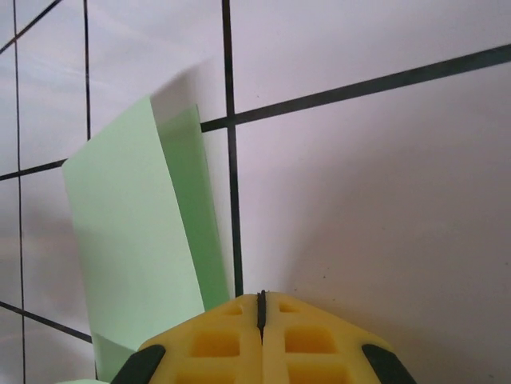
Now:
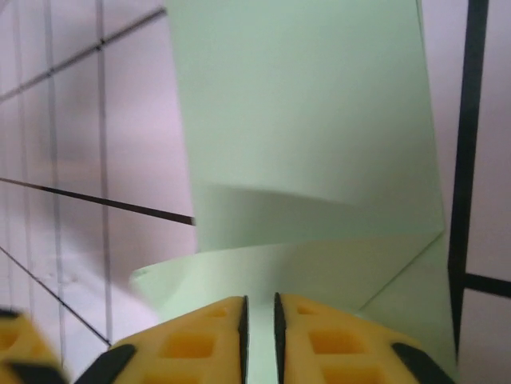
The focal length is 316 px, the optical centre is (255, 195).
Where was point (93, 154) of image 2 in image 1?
[12, 266]
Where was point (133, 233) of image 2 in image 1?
[46, 344]
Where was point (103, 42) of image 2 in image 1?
[20, 171]
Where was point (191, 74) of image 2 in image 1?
[85, 218]
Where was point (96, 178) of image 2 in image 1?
[15, 288]
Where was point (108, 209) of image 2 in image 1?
[26, 319]
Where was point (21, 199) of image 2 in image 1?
out of view
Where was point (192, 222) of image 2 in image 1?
[91, 341]
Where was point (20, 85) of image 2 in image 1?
out of view
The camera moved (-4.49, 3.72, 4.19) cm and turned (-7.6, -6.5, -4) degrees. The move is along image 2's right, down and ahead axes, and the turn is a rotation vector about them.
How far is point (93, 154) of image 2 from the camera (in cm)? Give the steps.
In image 1: (12, 266)
Lens distortion: small
With the camera's turn undone = (12, 266) rotated by (7.6, 6.5, 4) degrees = (66, 205)
Disparity in y = 205 - 154 = 51 px
Pixels from centre = 205 - 195 = 10 px
Depth = (focal length * move down - pixels from centre * move ahead) / disparity = (316 * 3.72 - 10 * 4.19) / 51 = (1175.52 - 41.9) / 51 = 1133.62 / 51 = 22.2 cm
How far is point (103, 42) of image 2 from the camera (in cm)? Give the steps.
In image 1: (20, 171)
Lens distortion: small
With the camera's turn undone = (20, 171) rotated by (7.6, 6.5, 4) degrees = (71, 117)
Disparity in y = 117 - 42 = 75 px
Pixels from centre = 117 - 195 = -78 px
Depth = (focal length * move down - pixels from centre * move ahead) / disparity = (316 * 3.72 - (-78) * 4.19) / 75 = (1175.52 - (-326.82)) / 75 = 1502.34 / 75 = 20.0 cm
